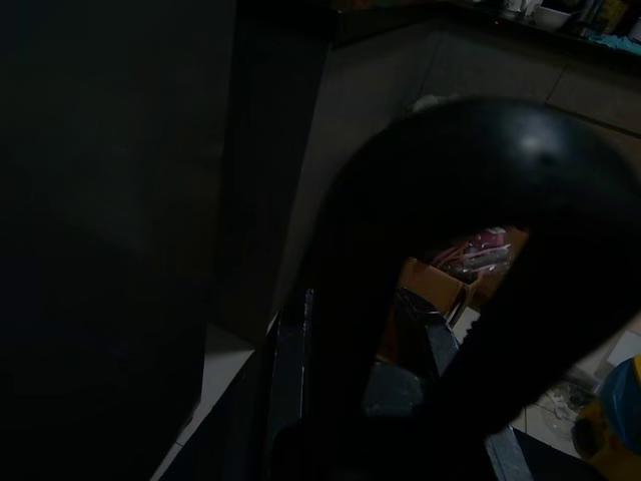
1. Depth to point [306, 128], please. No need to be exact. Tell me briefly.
68 cm from the camera.
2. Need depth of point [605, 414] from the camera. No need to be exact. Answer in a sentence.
It's about 92 cm away.
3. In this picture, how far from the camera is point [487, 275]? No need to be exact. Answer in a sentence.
I'd say 96 cm.
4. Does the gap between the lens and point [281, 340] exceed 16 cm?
Nope
